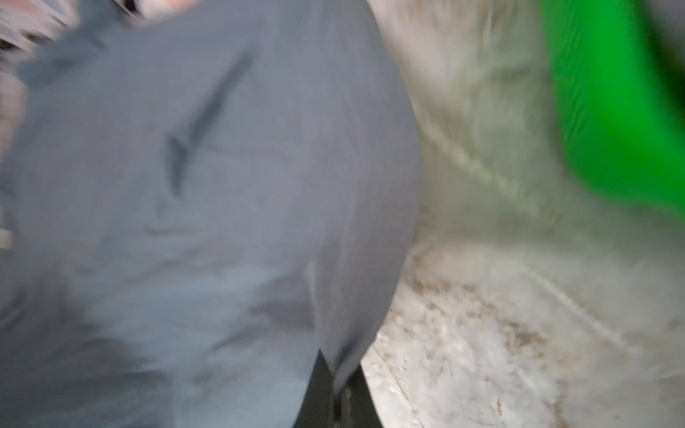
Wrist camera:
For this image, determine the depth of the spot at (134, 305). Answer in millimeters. 246
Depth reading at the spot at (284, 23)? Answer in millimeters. 235
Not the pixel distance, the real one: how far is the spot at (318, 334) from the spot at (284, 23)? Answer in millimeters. 271
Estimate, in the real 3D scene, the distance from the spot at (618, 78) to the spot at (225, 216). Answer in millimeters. 263
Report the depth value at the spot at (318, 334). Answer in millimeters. 191
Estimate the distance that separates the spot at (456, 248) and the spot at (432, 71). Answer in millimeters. 136
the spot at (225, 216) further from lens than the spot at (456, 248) yes
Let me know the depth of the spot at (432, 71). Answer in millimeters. 199
